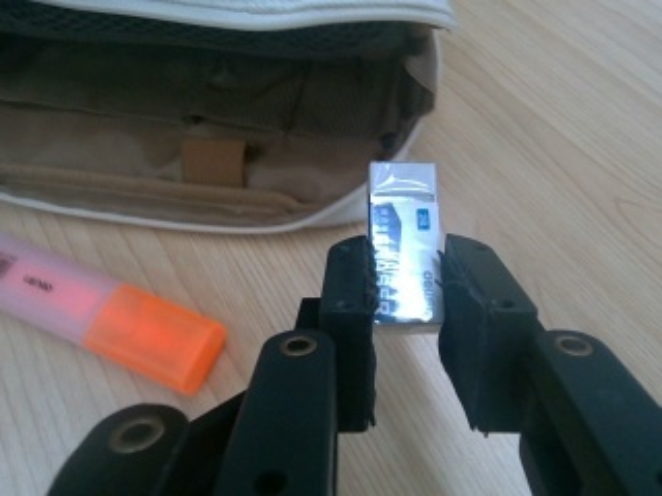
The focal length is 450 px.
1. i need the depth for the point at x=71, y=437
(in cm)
15.3 cm
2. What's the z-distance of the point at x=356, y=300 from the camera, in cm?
7.6 cm
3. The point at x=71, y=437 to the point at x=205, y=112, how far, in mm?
131 mm
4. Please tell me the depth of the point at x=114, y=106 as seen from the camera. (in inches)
8.2 in
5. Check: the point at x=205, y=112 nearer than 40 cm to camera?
yes
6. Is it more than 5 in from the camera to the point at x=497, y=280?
no
